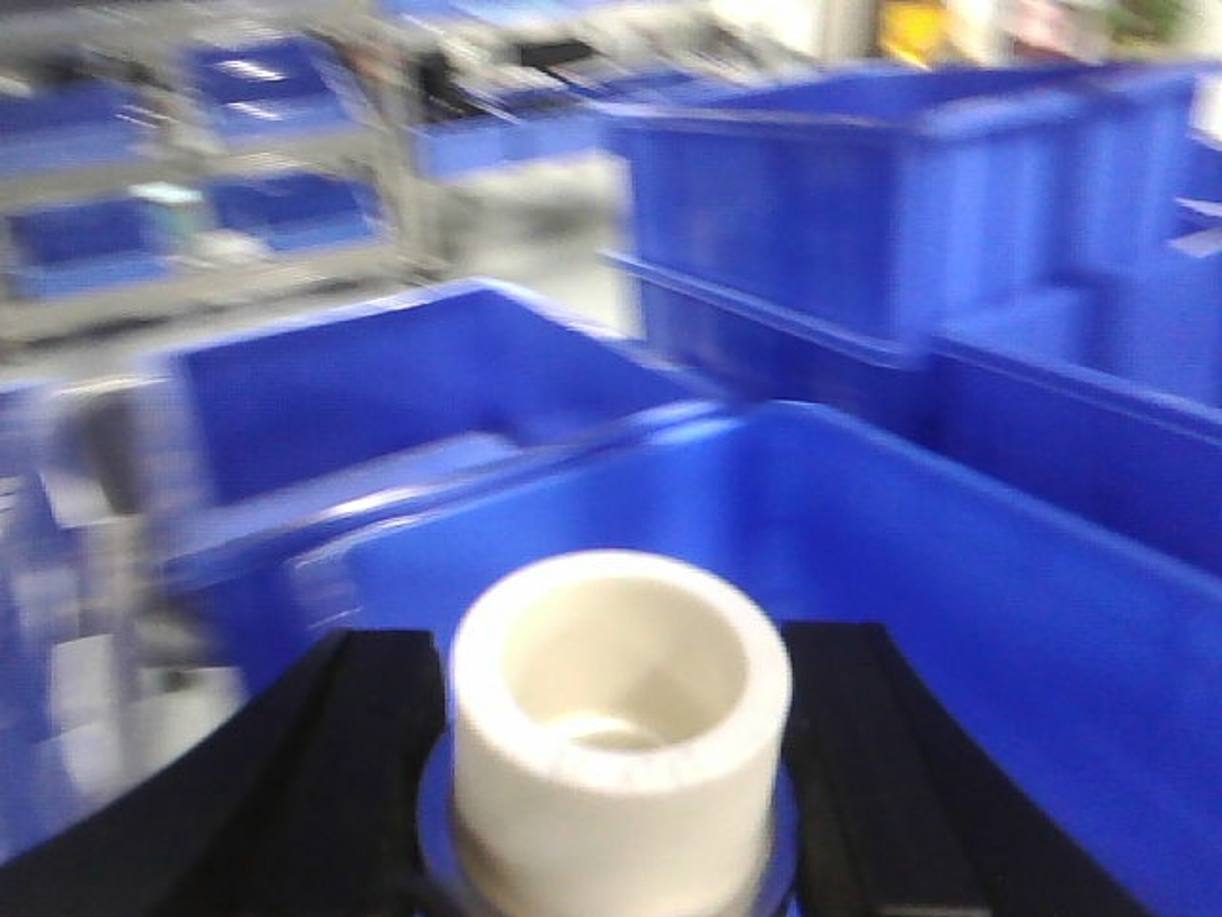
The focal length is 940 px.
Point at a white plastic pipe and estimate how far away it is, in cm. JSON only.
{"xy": [621, 709], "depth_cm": 11.4}
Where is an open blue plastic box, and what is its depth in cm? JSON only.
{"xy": [993, 575], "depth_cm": 49.3}
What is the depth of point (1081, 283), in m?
0.769
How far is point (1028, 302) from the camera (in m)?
0.735
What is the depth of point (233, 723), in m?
0.095
